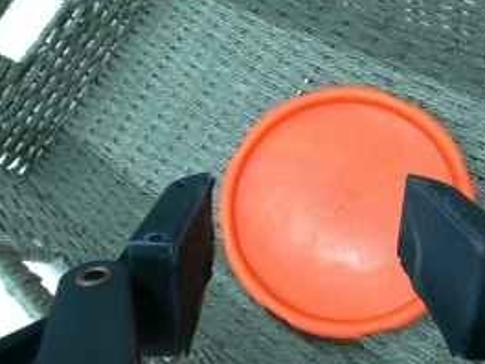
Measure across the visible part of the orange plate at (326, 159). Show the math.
Real span ≈ 14.9 cm
Edges: (291, 325), (388, 94)
Apparent span = √((388 − 291)² + (325 − 94)²) = 251 px
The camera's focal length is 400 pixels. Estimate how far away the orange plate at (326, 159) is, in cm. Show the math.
Depth = focal length × real span ÷ apparent span = 400 × 14.9 ÷ 251 = 23.7 cm
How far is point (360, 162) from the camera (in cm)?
24.9
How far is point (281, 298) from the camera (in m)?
0.24
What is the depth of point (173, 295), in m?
0.07
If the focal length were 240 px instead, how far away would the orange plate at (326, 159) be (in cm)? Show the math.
Depth = focal length × real span ÷ apparent span = 240 × 14.9 ÷ 251 = 14.2 cm
